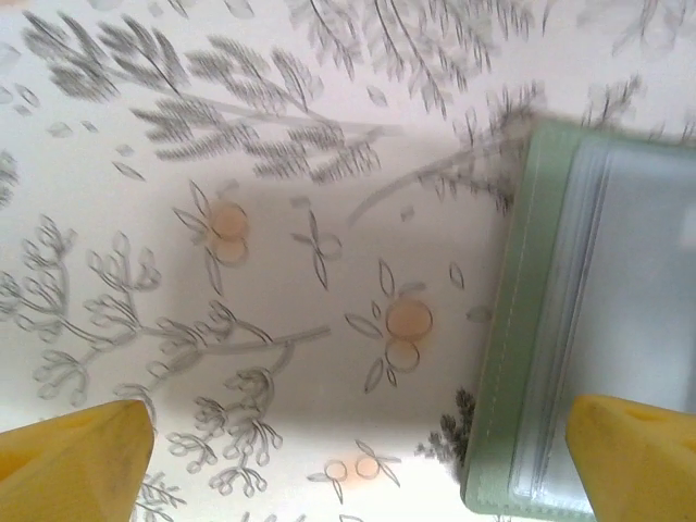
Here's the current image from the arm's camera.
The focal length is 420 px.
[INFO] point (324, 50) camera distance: 11.9 cm
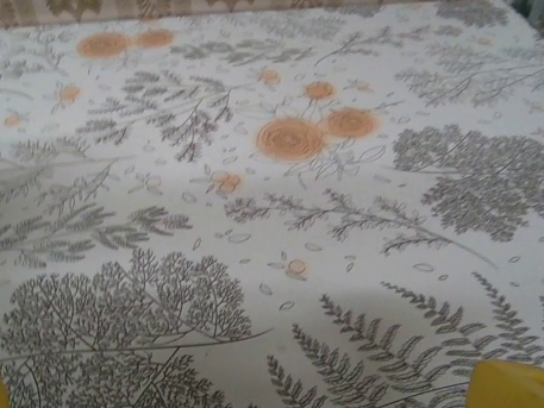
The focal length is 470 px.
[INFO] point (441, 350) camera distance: 19.3 cm
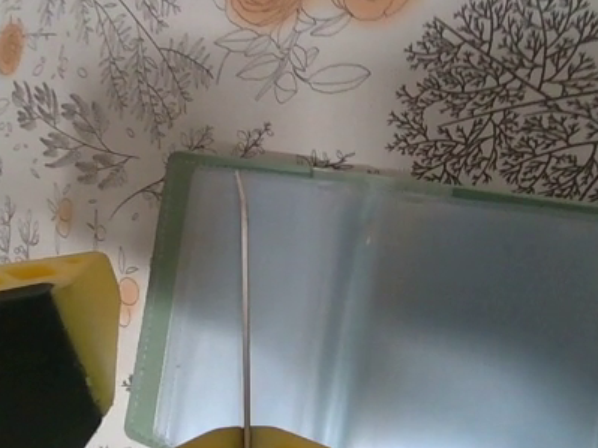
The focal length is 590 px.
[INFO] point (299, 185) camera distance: 18.0 cm
